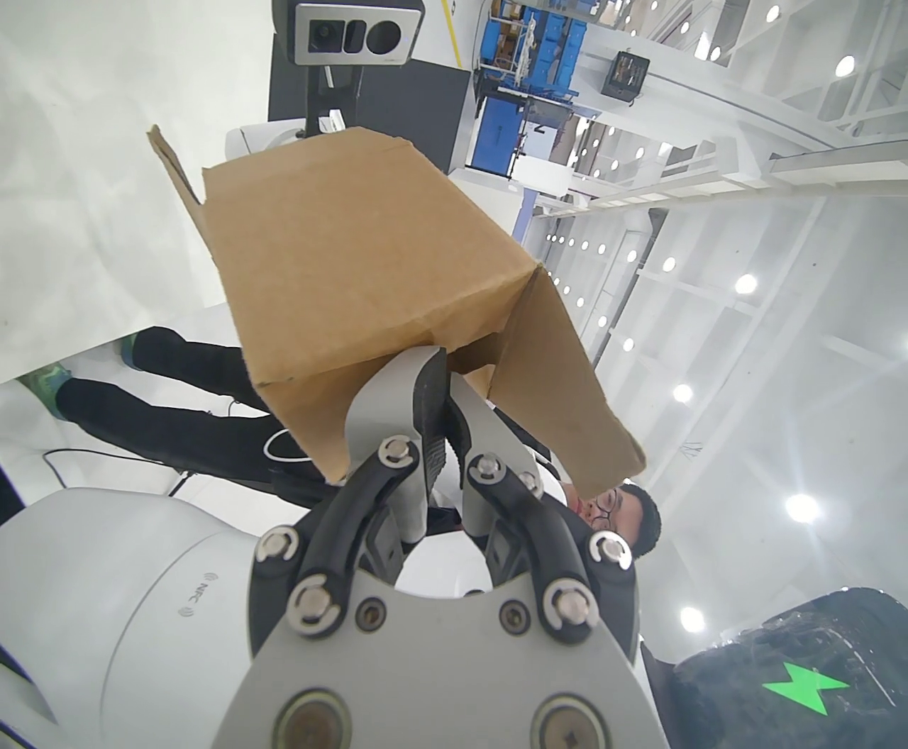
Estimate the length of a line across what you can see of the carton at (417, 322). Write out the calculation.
Real size ~ 10.5 cm
Endpoints: (268, 403), (535, 260)
Size in the image = sqrt((535 - 268)**2 + (403 - 260)**2) = 303 px
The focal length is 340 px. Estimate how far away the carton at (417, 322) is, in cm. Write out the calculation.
Depth = focal length * real size / size in the image = 340 * 10.5 / 303 = 11.8 cm
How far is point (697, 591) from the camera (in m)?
3.179
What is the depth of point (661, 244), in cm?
588.2
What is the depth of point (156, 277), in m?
0.417
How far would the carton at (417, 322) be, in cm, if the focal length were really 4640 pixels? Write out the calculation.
Depth = focal length * real size / size in the image = 4640 * 10.5 / 303 = 160.8 cm
